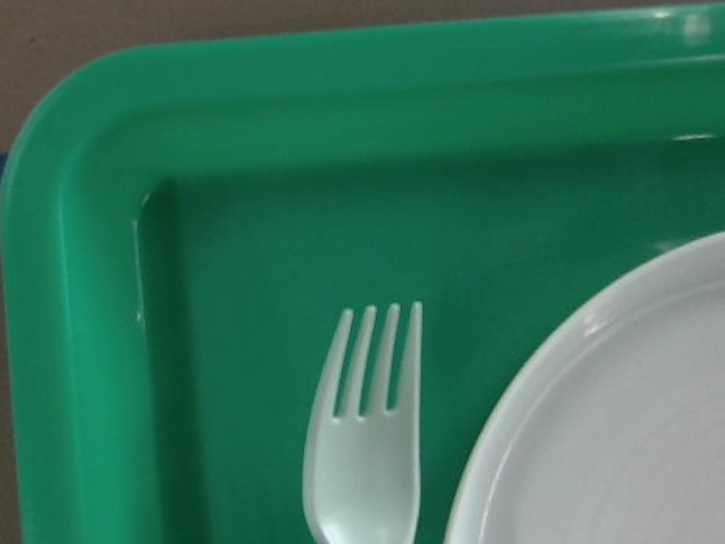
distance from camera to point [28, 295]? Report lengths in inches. Its depth is about 6.2in.
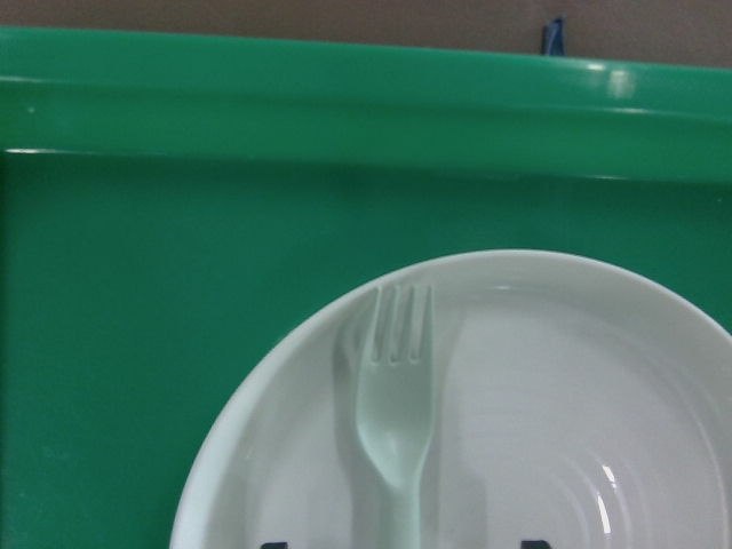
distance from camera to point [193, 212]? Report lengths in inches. Its depth is about 6.3in.
